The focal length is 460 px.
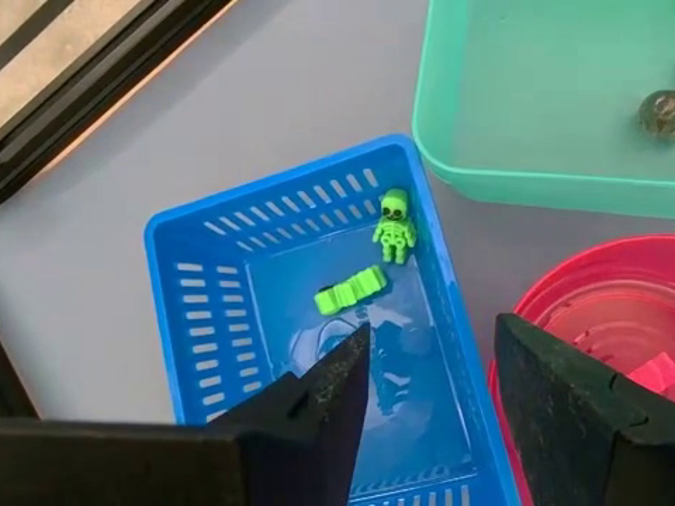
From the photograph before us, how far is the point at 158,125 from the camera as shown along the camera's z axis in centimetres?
26.4

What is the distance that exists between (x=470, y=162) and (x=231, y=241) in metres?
0.12

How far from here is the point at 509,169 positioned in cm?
20.7

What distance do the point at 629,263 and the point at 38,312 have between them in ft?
0.98

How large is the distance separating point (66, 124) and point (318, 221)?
6.59 inches

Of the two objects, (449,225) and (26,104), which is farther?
(26,104)

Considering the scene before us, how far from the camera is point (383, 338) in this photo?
21.1 cm

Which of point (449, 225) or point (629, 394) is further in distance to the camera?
point (449, 225)

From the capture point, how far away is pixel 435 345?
204mm

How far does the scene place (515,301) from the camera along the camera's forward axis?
19.9cm

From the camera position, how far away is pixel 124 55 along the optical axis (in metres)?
0.26

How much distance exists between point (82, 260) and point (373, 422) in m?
0.18

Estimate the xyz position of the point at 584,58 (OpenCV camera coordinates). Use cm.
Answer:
(11.6, -9.2, 20.4)

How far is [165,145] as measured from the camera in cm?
26.1

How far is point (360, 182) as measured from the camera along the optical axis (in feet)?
0.61

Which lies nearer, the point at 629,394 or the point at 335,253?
the point at 629,394

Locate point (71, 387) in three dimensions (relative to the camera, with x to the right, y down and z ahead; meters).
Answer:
(-0.143, 0.072, 0.257)

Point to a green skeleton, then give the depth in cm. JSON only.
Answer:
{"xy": [397, 226], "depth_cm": 19.6}
